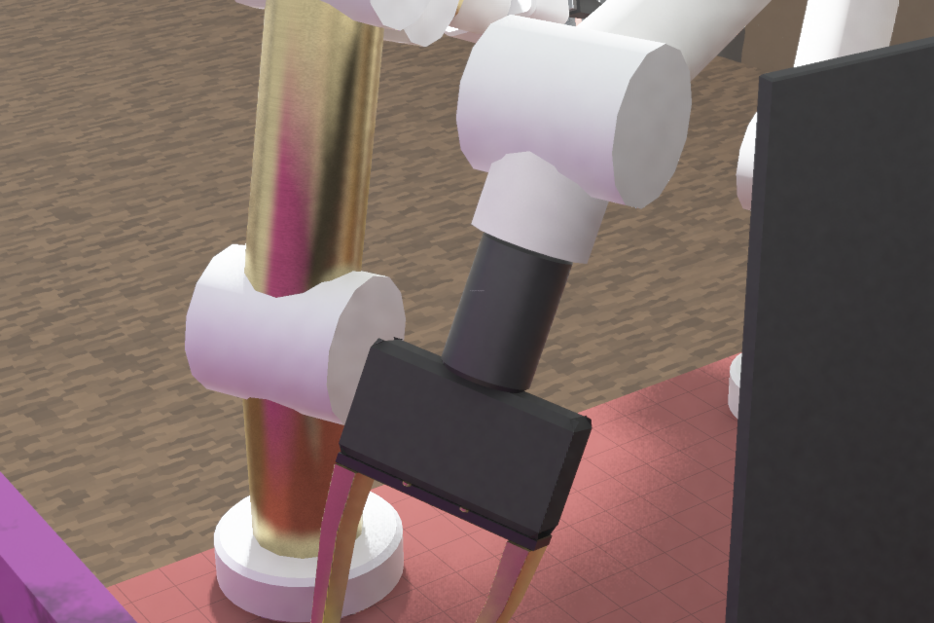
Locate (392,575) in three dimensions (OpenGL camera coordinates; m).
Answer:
(-0.049, -0.172, -1.206)

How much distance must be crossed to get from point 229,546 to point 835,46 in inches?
21.26

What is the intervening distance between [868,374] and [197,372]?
0.497 meters

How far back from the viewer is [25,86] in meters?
4.238

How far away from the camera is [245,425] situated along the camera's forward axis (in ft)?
3.854

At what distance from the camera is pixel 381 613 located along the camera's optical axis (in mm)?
1193

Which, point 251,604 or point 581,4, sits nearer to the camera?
point 251,604

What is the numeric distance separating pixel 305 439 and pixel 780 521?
0.428 m

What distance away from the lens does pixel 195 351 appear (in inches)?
44.78

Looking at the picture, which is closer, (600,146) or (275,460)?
(600,146)

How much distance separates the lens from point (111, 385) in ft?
9.714

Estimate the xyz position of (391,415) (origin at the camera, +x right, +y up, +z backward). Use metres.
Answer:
(-0.039, -0.053, -0.951)

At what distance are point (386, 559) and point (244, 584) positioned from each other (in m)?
0.092

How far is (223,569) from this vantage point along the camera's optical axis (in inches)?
47.10

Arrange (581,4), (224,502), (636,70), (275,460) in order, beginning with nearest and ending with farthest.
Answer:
(636,70)
(275,460)
(581,4)
(224,502)

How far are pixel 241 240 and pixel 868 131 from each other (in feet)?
9.154

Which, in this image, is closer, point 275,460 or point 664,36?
point 664,36

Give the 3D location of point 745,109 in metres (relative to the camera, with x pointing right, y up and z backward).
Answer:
(0.610, 0.442, -4.048)

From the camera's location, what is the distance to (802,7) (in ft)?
13.564

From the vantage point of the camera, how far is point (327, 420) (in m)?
1.132

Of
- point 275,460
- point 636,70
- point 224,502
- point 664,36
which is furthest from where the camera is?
point 224,502

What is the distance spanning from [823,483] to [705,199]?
284.4 centimetres

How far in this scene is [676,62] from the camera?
907mm
